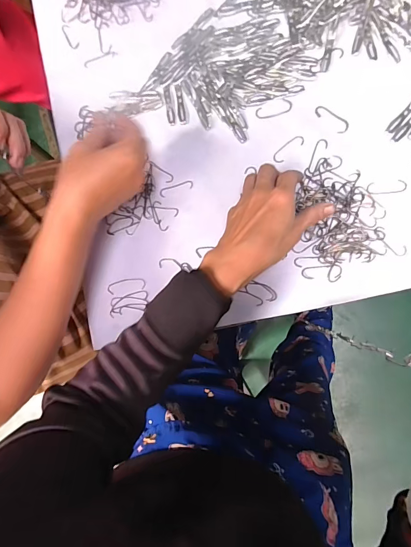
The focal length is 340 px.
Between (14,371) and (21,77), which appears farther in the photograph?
(21,77)

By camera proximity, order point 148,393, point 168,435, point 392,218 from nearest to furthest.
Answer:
1. point 148,393
2. point 392,218
3. point 168,435

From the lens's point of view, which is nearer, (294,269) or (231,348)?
(294,269)

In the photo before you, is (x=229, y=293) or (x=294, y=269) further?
(x=294, y=269)

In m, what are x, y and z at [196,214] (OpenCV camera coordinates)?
(-0.011, -0.073, 0.425)

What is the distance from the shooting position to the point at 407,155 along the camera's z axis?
38.5 centimetres

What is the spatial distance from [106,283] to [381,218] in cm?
34.0

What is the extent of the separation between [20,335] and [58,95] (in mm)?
336

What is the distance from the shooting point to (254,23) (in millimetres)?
431

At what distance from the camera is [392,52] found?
0.399 metres

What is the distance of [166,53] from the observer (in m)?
0.449

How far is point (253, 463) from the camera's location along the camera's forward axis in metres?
0.397

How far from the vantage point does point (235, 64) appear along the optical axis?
421 mm

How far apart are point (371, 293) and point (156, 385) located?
0.828 feet

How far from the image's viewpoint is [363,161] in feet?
1.286

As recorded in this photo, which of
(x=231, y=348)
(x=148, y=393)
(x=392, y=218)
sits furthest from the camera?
(x=231, y=348)

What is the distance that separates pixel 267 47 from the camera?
425mm

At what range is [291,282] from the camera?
0.392m

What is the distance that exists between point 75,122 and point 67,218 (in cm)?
21.5

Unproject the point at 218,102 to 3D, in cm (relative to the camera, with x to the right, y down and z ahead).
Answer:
(1.7, -21.0, 42.5)

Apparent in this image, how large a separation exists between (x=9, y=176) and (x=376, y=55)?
0.565 metres

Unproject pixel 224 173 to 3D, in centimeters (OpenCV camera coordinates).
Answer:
(2.4, -12.3, 42.3)

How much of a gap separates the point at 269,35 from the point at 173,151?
18.2cm
